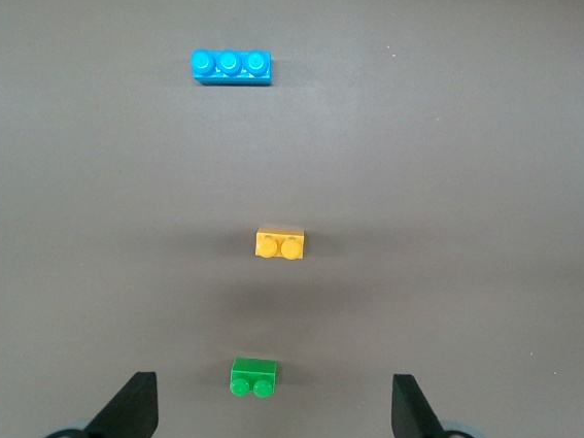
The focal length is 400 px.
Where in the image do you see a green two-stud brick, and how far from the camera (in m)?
[252, 376], 0.558 m

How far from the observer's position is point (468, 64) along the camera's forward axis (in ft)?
1.715

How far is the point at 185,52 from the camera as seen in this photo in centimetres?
52.1

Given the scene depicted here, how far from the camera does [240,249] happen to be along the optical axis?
564mm

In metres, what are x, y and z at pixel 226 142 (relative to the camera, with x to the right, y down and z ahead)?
(-0.088, -0.102, 0.540)

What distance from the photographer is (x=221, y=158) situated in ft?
1.783

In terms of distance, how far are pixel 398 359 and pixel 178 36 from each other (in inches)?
21.43

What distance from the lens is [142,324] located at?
583mm

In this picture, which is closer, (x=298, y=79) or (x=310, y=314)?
(x=298, y=79)

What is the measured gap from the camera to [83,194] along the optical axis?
551mm

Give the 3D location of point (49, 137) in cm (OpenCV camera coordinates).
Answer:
(-32.1, -10.8, 53.8)

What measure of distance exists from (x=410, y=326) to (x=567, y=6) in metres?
0.474

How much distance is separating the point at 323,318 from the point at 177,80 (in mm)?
384

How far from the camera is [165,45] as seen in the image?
519 millimetres

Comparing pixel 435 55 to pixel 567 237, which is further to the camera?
pixel 567 237

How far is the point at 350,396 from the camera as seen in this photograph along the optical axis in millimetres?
603

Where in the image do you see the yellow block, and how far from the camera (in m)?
[280, 244], 0.523 m

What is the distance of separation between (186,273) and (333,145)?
0.892ft

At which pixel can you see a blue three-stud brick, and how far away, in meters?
(232, 65), 0.483 meters
